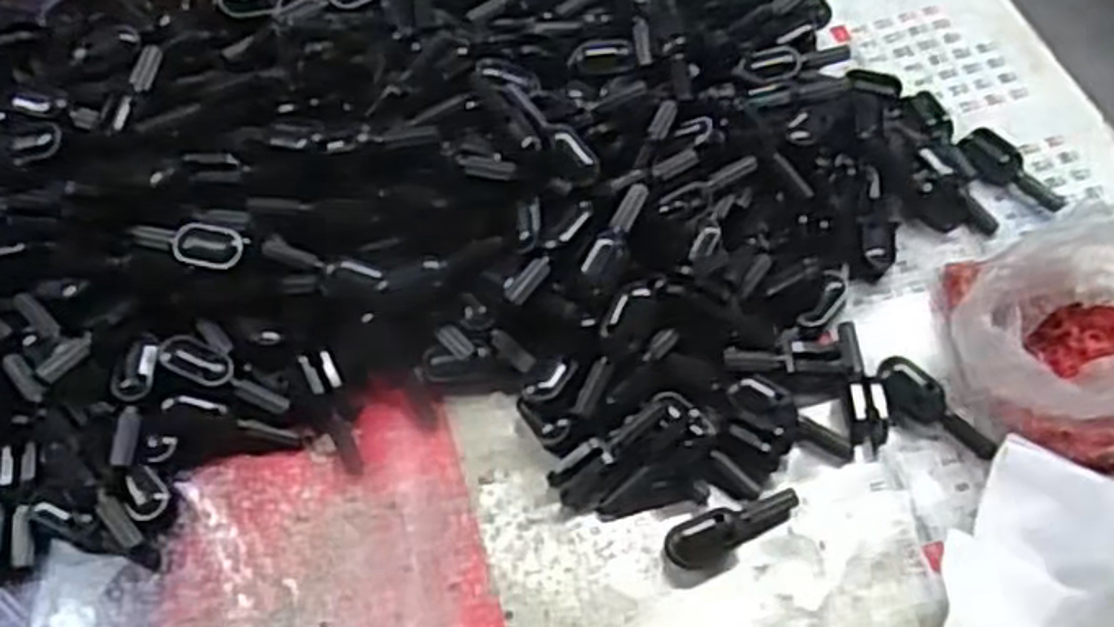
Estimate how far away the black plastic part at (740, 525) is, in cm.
30.8
